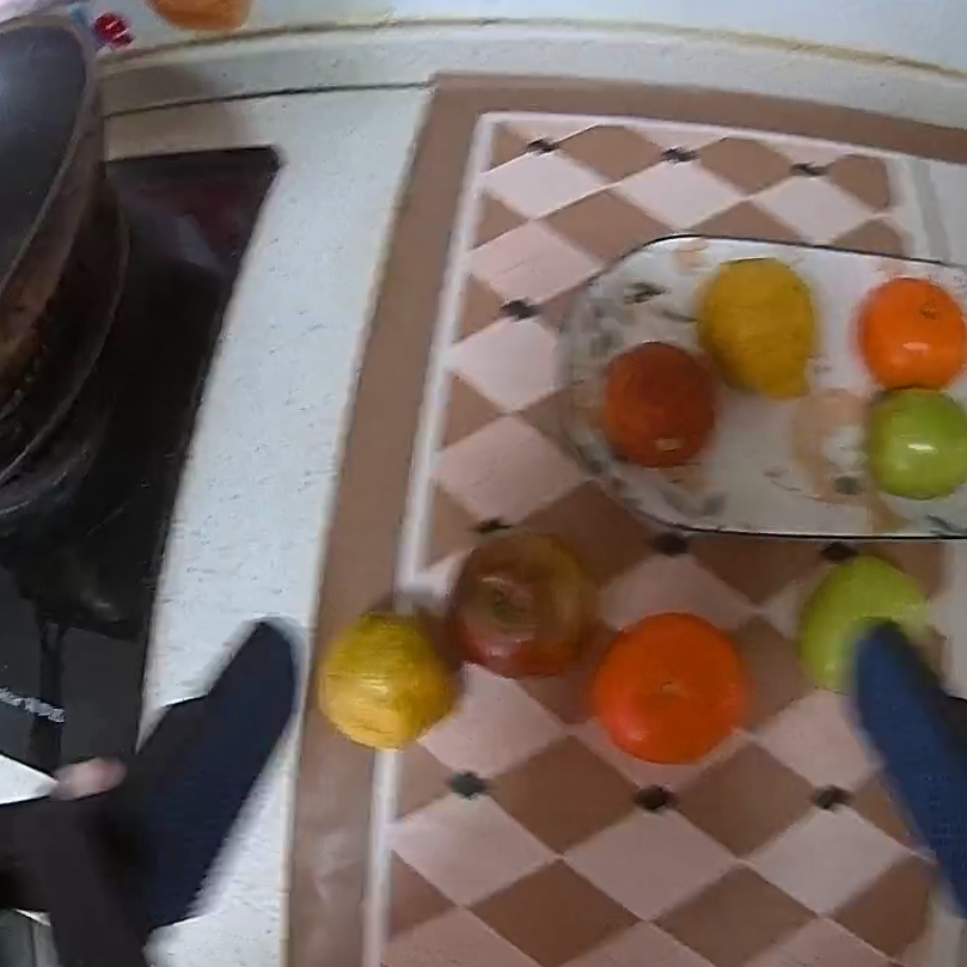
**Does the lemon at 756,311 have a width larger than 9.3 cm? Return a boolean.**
False

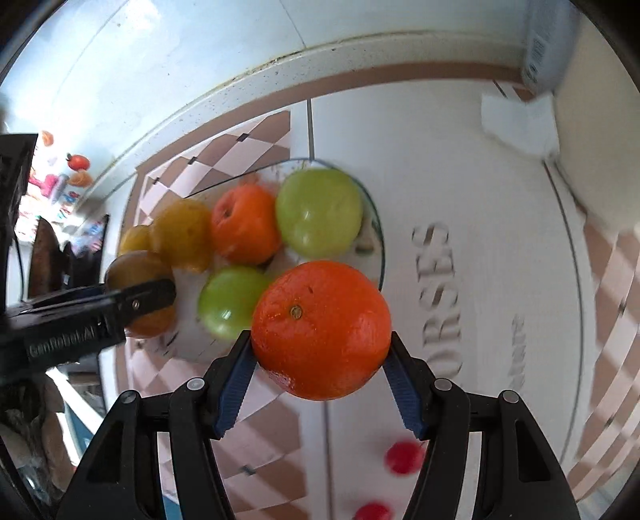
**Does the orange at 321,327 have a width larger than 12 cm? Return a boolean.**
False

